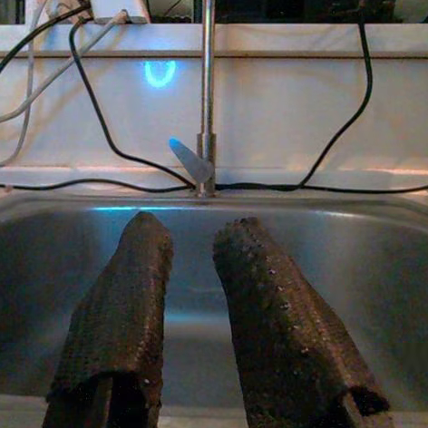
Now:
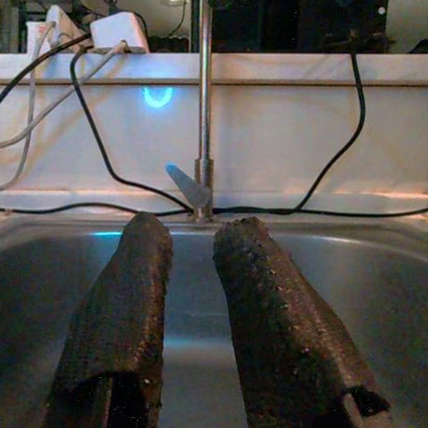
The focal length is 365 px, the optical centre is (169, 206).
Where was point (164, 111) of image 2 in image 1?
[166, 84]
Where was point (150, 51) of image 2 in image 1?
[151, 21]
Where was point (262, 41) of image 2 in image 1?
[267, 10]
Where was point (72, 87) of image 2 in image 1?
[71, 59]
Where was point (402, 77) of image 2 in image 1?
[411, 48]
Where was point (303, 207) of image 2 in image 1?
[306, 183]
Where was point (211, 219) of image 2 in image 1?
[214, 195]
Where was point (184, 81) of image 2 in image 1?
[186, 53]
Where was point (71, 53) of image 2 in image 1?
[70, 23]
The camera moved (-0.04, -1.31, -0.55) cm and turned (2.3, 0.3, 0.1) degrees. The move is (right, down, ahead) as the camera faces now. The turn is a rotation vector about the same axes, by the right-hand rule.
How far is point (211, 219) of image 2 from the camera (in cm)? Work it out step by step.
Match in image 1: (214, 195)
Lens distortion: small
Without the rotation = (214, 195) rotated by (-2.3, -0.3, -0.1) degrees = (212, 210)
Parallax in y = 210 - 219 = -9 px, too small to triangulate
Depth: about 49.8 cm
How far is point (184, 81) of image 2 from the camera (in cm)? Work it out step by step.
Match in image 1: (186, 53)
Lens distortion: small
Without the rotation = (186, 53) rotated by (-2.3, -0.3, -0.1) degrees = (184, 70)
Parallax in y = 70 - 81 = -11 px
Pixels from centre = 70 - 206 = -136 px
Depth = (focal length * move down - pixels from centre * move ahead) / parallax = (365 * (-1.31) - (-136) * (-0.55)) / (-11) = (-478.15 - 74.8) / (-11) = -552.95 / (-11) = 50.3 cm
